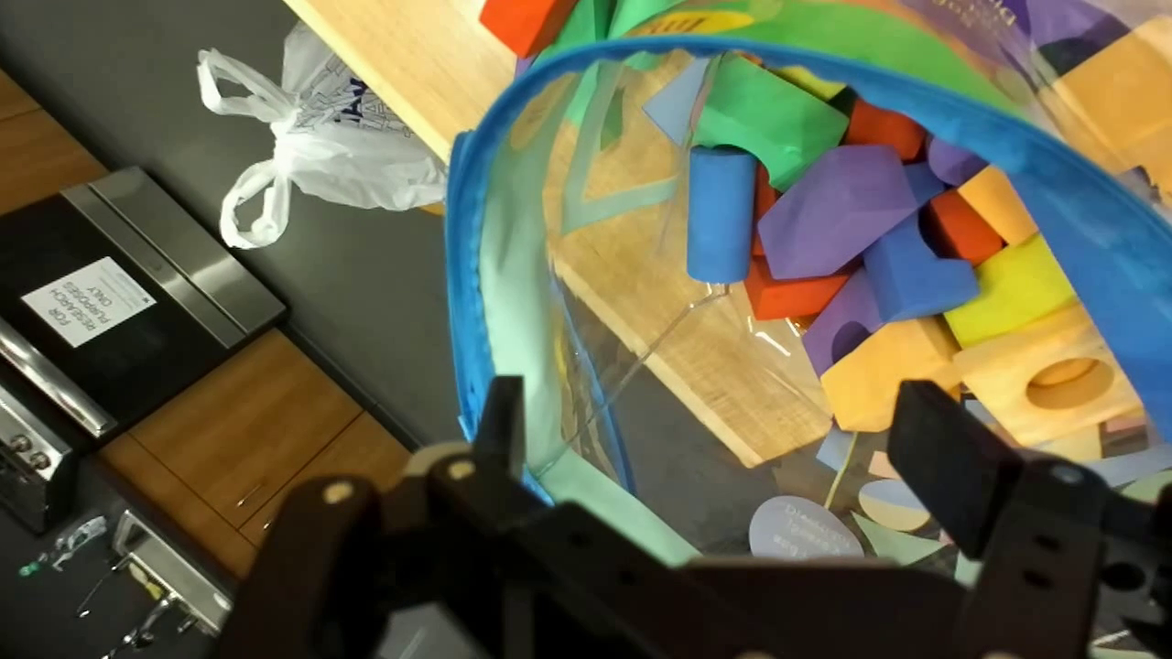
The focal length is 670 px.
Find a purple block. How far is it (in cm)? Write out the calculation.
Pixel: (839, 210)
Edges: (768, 261), (899, 159)
Size in the image = √((899 − 768)² + (261 − 159)²) = 166 px
True size ≈ 8.4 cm
Distance = focal length × true size / size in the image = 670 × 8.4 / 166 = 33.9 cm
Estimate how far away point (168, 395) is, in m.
2.183
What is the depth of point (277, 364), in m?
2.555
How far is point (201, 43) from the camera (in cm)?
206.6
